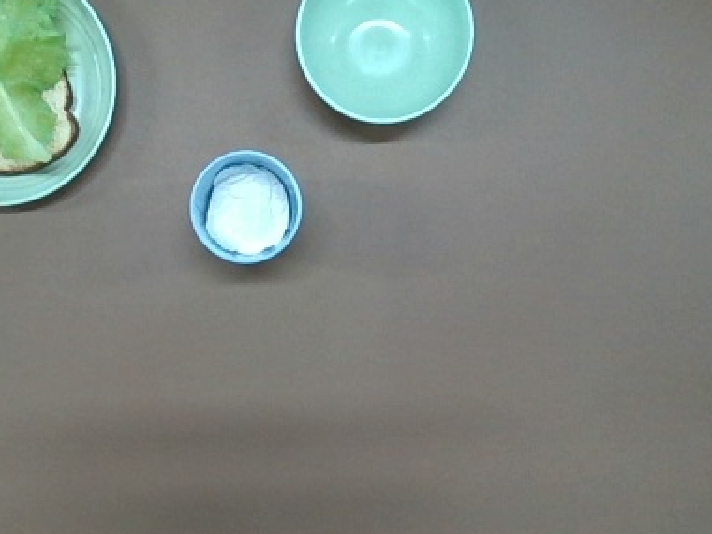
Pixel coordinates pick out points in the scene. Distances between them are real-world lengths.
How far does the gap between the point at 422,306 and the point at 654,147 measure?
0.235 meters

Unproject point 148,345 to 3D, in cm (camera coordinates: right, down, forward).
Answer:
(-17.7, 6.7, 60.5)

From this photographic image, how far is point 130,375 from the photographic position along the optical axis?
1.980 ft

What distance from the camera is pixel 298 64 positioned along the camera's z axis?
0.615m

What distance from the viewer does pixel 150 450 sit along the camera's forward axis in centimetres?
60.6

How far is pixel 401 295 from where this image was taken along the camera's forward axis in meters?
0.626

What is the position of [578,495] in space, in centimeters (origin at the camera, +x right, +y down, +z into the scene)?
(19.2, 20.0, 64.5)

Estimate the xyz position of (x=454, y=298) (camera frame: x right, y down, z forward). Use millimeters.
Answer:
(82, 28, 631)

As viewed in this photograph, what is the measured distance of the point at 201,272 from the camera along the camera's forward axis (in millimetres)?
609

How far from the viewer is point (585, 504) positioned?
2.120 ft

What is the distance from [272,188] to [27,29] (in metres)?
0.230

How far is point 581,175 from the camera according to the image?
0.640 metres

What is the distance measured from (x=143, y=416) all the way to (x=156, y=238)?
15.4 centimetres

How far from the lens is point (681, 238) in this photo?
0.649m

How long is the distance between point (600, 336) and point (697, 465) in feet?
0.475

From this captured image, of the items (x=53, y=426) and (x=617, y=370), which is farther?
(x=617, y=370)

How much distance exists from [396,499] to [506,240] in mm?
242

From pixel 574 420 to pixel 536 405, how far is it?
36mm

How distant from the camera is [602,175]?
0.641 meters

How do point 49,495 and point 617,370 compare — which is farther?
point 617,370

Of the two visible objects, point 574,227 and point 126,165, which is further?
point 574,227
